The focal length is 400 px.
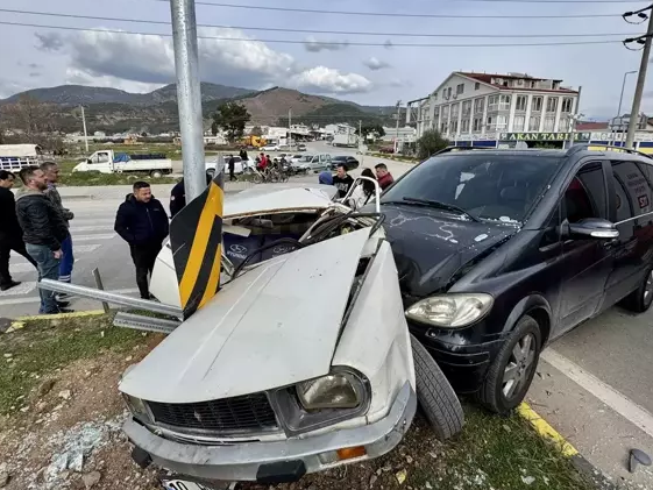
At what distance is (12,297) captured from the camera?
17.5ft

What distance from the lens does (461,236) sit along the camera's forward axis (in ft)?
8.97

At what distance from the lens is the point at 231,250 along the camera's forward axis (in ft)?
11.2

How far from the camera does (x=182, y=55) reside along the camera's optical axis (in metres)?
3.38

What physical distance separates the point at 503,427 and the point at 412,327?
0.95m

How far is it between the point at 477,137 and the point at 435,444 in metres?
60.8

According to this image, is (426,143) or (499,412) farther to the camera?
(426,143)

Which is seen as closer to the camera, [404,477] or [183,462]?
[183,462]

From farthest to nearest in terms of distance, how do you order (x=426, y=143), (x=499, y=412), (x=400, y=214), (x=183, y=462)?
(x=426, y=143)
(x=400, y=214)
(x=499, y=412)
(x=183, y=462)

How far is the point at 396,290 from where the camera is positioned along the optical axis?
2125 millimetres

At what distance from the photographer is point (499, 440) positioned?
251 cm

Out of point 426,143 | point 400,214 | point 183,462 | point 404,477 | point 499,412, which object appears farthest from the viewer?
point 426,143

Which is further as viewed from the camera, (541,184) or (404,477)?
(541,184)

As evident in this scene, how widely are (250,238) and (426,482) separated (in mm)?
2329

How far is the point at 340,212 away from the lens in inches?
131

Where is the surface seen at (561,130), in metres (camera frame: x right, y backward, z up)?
(33.87, -56.82, 16.43)

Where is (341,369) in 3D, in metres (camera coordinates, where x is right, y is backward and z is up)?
(0.06, -1.66, -0.52)

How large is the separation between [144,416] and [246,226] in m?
2.02

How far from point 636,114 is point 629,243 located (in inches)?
618

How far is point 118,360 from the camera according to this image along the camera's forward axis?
137 inches

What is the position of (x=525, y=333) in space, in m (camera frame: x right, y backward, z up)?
(1.30, -2.60, -0.58)

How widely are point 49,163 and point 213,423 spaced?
509 cm

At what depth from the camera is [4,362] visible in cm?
353
